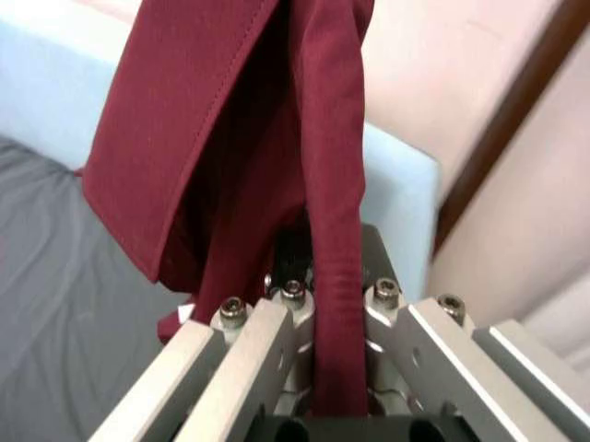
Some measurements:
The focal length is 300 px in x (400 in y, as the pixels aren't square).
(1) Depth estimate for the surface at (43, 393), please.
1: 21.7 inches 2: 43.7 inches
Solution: 1
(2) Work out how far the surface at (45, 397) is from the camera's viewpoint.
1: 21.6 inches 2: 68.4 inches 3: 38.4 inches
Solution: 1
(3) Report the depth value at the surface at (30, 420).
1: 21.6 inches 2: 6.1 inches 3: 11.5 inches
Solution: 1
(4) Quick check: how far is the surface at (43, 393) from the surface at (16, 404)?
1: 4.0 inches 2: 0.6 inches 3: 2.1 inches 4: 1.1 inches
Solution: 3
